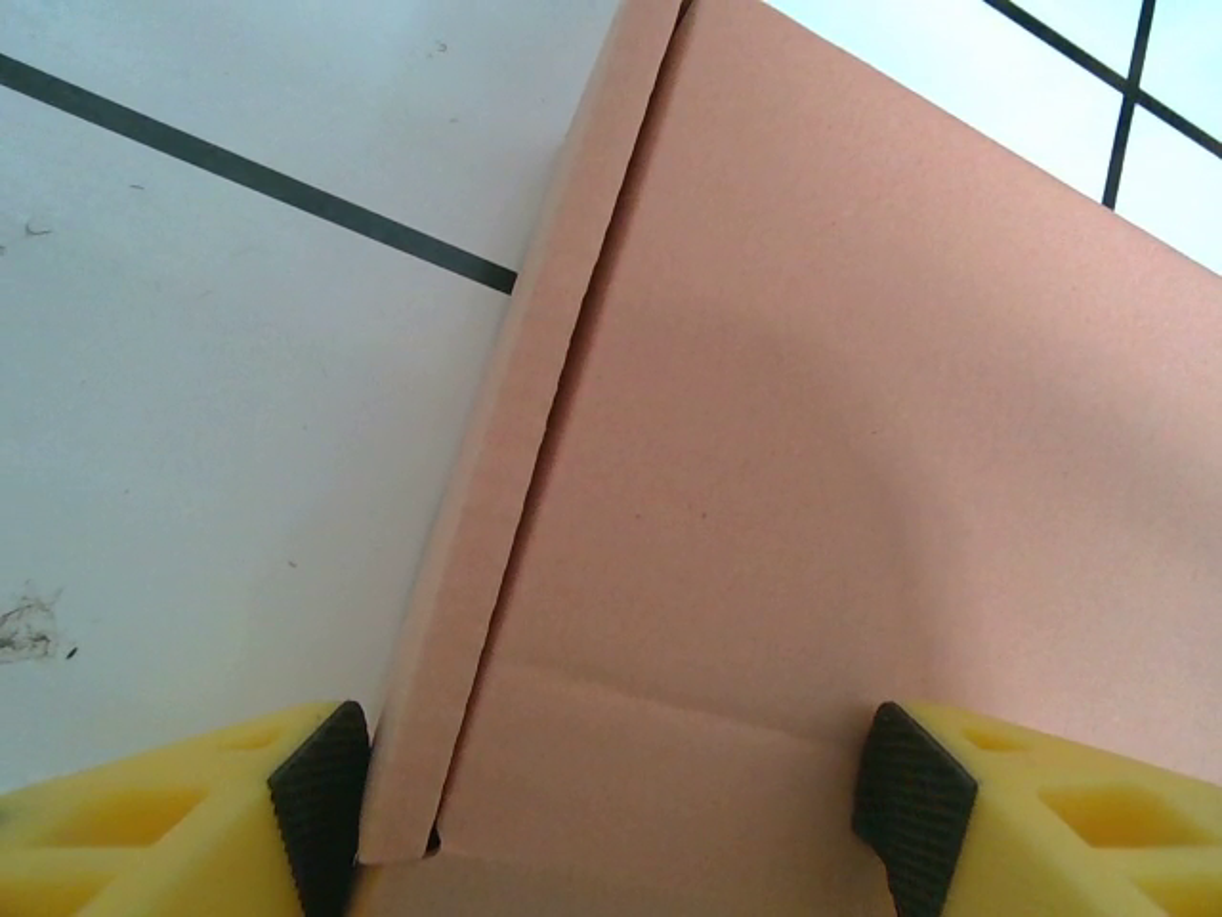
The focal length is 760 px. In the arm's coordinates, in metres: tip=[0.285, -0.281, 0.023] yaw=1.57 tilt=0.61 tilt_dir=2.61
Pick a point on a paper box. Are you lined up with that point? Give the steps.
Paper box: at (846, 428)
Spot straight below the gripper: (618, 737)
Offset right in the picture ≈ 0.022 m
Offset up in the picture ≈ 0.038 m
Picture right, in the arm's axes = (cos(yaw), sin(yaw)) = (cos(1.57), sin(1.57)) = (0.001, 1.000)
Picture up, in the arm's axes = (-sin(yaw), cos(yaw)) = (-1.000, 0.001)
Move = offset right × picture right + offset up × picture up = 0.022 × (0.001, 1.000) + 0.038 × (-1.000, 0.001) = (-0.038, 0.022) m
Target = tip + move = (0.285, -0.281) + (-0.038, 0.022) = (0.247, -0.259) m
Length of the move = √((-0.038)² + 0.022²) = 0.044 m
Lined up (within 0.02 m)? 0.044 ≥ 0.02, so no
